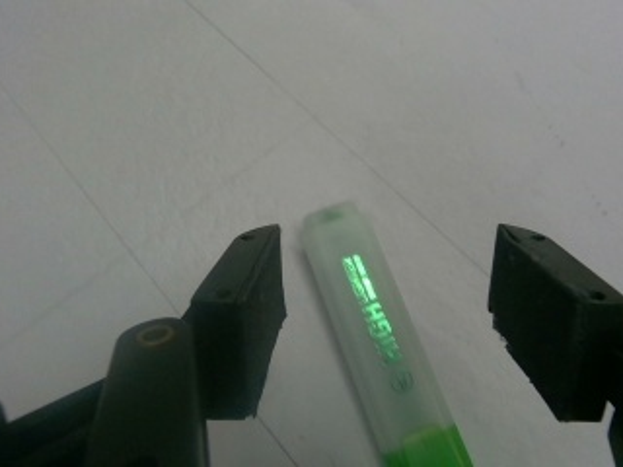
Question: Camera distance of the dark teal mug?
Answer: This photo doesn't show any dark teal mug.

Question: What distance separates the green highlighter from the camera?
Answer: 5.5 inches, roughly.

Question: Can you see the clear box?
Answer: No

